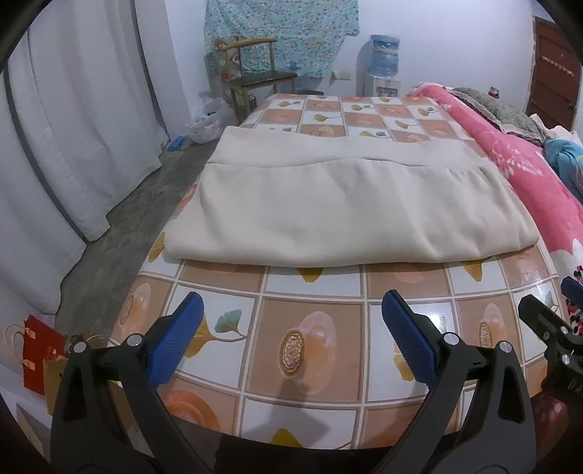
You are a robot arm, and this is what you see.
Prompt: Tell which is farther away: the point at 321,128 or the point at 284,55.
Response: the point at 284,55

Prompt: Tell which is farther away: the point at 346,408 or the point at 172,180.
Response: the point at 172,180

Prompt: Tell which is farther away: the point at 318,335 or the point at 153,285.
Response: the point at 153,285

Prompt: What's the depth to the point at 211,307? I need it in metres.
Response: 0.201 meters

